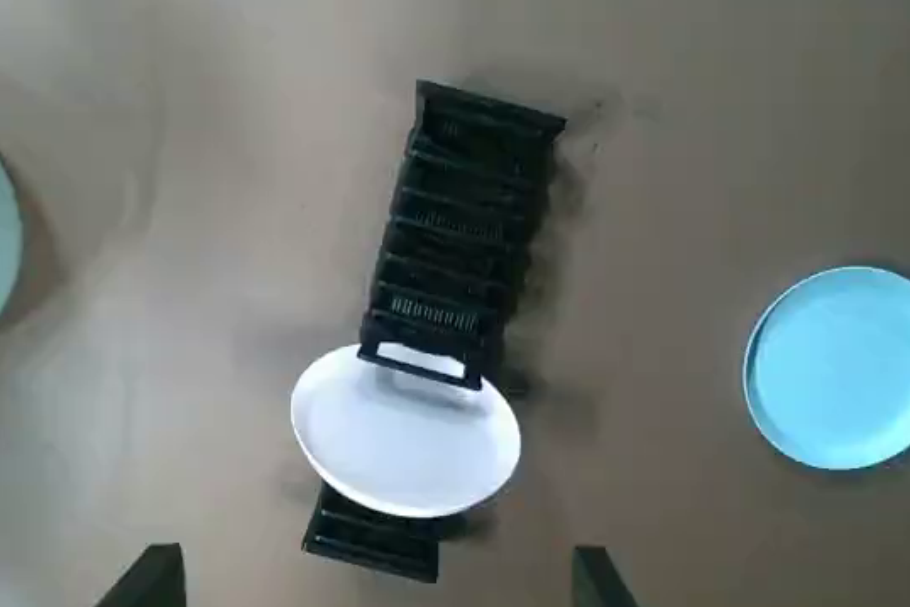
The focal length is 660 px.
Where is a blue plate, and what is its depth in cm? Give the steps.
Position in the image: (851, 367)
Edges: (849, 266), (849, 469)
Span in pixels = 469 - 266 = 203 px
Real span: about 18.6 cm
Depth = focal length * real span / span in pixels = 660 * 18.6 / 203 = 60.5 cm
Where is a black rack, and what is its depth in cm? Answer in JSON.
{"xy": [459, 235], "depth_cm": 55.5}
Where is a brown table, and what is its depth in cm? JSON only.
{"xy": [213, 49], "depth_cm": 57.6}
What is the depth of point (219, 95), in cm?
58.1
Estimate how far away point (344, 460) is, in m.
0.484
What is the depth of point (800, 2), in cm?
55.4
